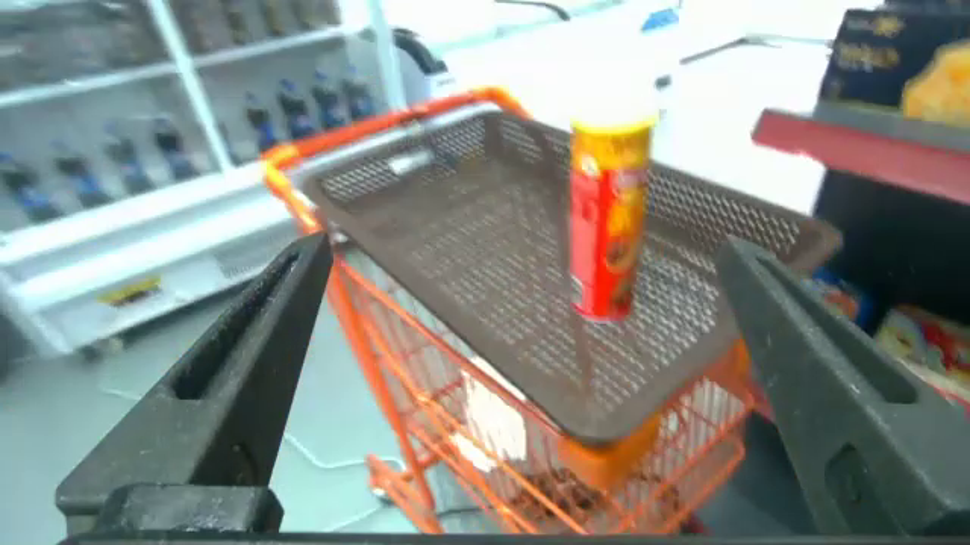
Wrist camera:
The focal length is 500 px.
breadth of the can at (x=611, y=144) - 6.6 cm
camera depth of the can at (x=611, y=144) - 38.9 cm
